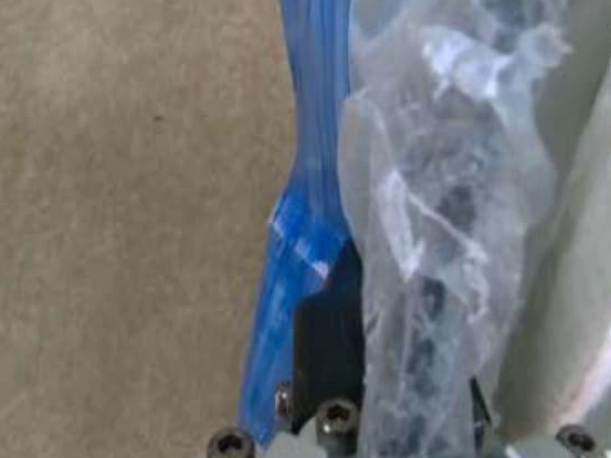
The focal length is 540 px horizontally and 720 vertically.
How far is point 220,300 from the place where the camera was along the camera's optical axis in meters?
0.404

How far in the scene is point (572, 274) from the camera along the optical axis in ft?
0.378

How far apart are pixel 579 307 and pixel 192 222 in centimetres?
33.4

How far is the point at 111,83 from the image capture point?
1.420 ft

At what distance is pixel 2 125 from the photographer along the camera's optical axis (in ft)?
1.343

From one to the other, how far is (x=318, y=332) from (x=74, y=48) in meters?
0.376

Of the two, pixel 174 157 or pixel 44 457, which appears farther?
pixel 174 157

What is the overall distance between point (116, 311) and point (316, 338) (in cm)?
29.5

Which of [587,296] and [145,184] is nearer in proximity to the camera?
[587,296]

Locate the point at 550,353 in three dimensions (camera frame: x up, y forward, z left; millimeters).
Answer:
(-22, 122, -57)

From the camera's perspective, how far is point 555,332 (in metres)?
0.120

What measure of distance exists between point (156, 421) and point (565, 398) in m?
0.311

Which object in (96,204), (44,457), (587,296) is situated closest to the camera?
(587,296)

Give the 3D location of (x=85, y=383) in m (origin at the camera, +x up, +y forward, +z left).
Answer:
(-0.082, 0.372, 0.154)

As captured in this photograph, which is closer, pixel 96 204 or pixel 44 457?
pixel 44 457

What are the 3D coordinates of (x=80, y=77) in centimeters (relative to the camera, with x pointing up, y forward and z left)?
(8.8, 42.9, 17.6)

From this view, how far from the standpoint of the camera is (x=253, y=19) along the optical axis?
47.0 centimetres

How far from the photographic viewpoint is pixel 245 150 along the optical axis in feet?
1.437

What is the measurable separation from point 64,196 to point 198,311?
0.388 ft

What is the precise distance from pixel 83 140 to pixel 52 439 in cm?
16.8

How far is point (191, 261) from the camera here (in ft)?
1.337

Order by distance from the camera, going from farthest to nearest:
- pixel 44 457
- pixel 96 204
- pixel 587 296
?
pixel 96 204
pixel 44 457
pixel 587 296

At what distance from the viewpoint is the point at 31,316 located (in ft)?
1.240
